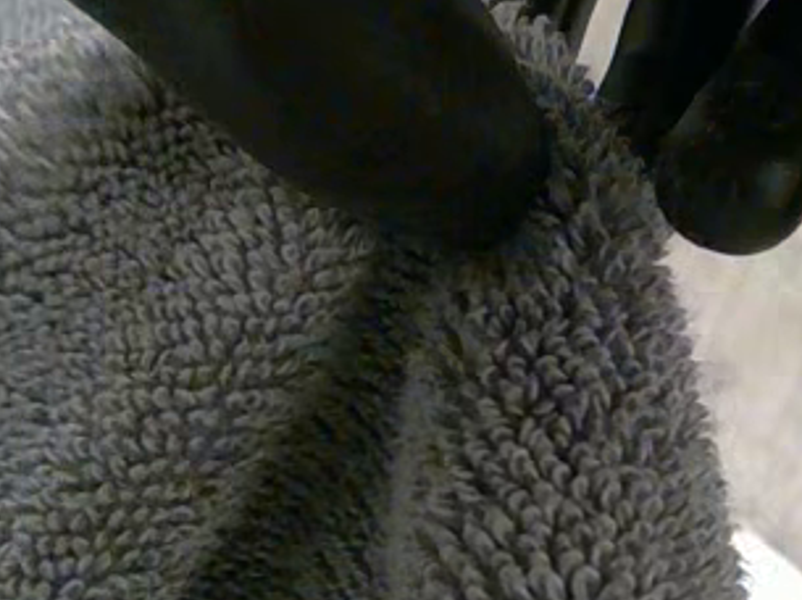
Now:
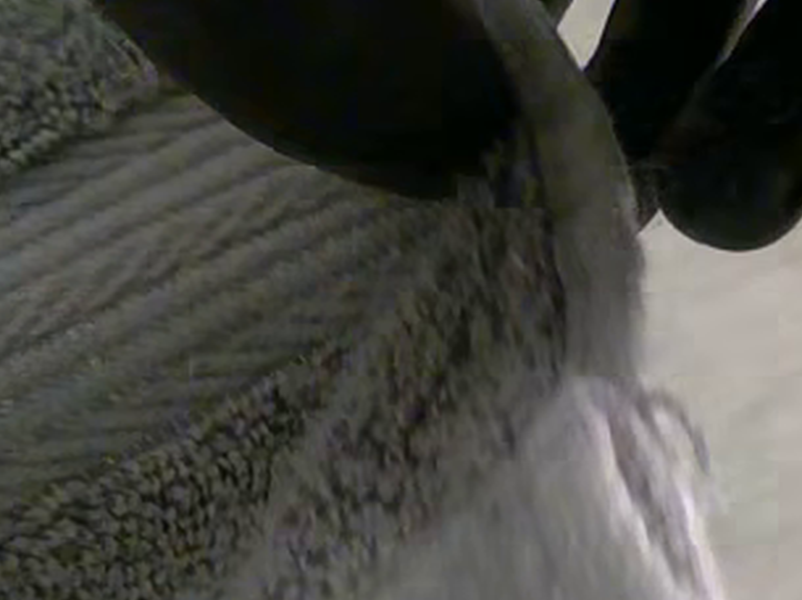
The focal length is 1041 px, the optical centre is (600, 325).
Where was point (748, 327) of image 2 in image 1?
out of view
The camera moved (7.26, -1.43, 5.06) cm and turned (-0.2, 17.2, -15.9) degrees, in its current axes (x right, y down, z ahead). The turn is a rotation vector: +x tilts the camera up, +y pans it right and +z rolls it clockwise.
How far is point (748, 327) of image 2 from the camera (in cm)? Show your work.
In image 1: out of view, so can't triangulate
Depth ≈ 56.6 cm
